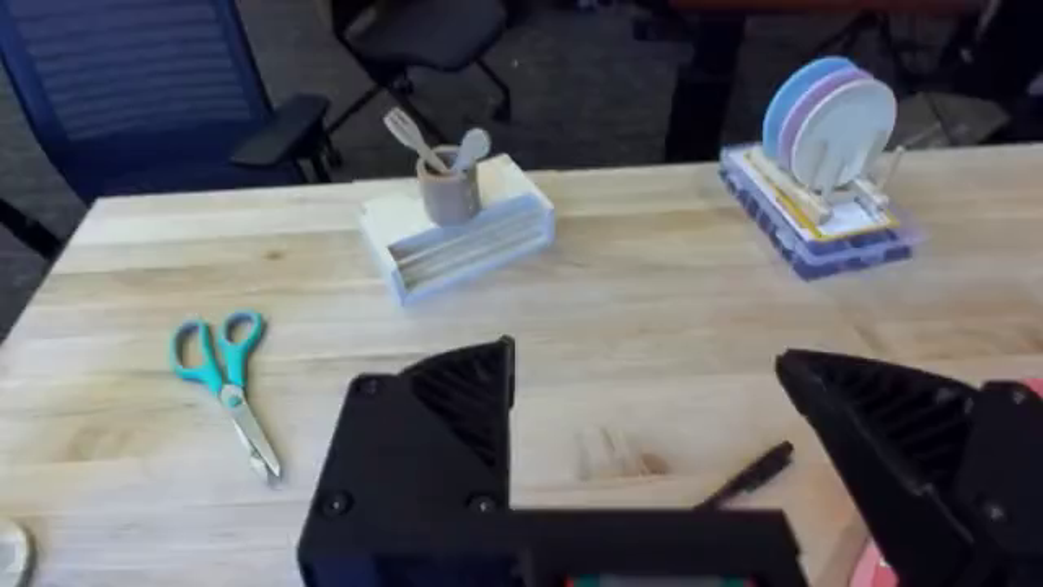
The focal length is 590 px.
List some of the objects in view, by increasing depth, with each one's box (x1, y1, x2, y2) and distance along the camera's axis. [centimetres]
- black marker: [694, 442, 794, 509], 46.7 cm
- teal scissors: [171, 311, 280, 484], 53.1 cm
- blue plastic container: [720, 145, 922, 280], 58.4 cm
- beige cup: [416, 145, 481, 227], 58.9 cm
- white wooden box: [360, 155, 554, 305], 59.4 cm
- blue mesh chair: [0, 0, 339, 204], 122.4 cm
- black office chair: [328, 0, 512, 142], 185.3 cm

